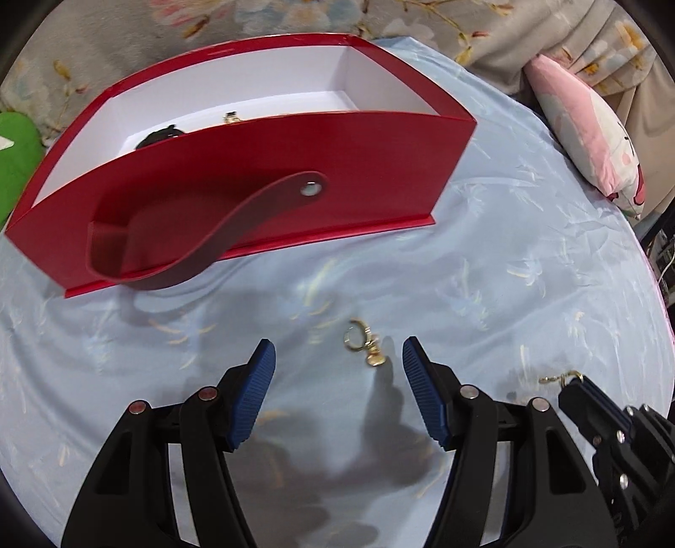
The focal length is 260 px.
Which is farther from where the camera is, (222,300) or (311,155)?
(222,300)

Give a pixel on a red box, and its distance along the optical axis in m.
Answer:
(262,177), 0.119 m

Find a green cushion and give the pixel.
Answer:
(17, 160)

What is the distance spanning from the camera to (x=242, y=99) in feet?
0.88

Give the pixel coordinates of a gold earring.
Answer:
(363,344)

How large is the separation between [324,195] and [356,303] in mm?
66

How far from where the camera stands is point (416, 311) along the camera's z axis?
155 mm

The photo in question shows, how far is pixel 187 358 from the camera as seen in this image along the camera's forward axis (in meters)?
0.13

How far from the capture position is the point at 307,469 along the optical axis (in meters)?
0.10

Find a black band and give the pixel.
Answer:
(158, 137)

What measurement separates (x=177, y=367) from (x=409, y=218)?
18.8 centimetres

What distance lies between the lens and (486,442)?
0.05 metres

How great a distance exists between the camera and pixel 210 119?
0.809 feet

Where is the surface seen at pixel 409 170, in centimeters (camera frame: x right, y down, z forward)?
(4.2, -6.1, 14.1)

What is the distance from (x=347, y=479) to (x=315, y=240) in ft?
0.49

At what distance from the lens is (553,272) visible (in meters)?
0.18

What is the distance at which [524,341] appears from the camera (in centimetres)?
14.9

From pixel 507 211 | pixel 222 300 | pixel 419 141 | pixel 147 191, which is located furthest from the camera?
pixel 507 211

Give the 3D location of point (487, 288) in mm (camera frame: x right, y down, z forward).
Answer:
(110, 11, 168)

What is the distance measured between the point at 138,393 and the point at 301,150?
168 mm

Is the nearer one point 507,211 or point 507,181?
point 507,211
